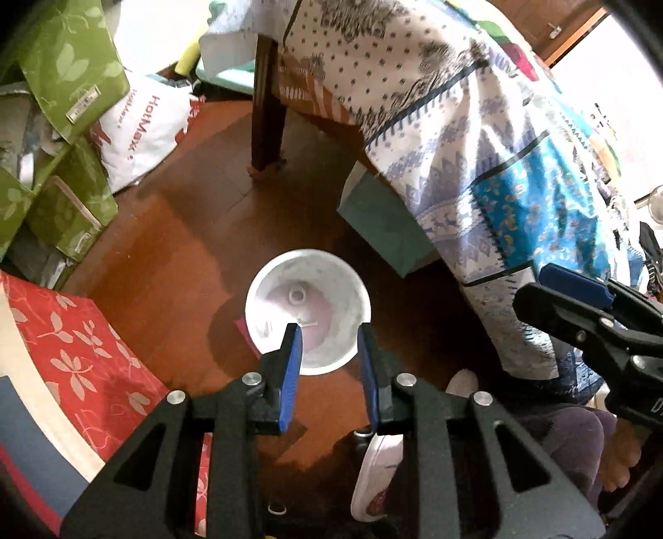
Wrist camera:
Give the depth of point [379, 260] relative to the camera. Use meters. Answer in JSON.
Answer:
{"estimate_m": 0.632}
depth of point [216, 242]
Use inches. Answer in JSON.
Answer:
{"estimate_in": 21.0}
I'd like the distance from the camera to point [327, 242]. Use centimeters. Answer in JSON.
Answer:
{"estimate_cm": 60.7}
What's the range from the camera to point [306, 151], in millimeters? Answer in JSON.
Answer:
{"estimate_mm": 655}
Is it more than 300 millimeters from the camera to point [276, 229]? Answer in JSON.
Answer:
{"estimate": true}
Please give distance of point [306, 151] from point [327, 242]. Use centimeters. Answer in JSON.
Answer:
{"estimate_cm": 27.3}
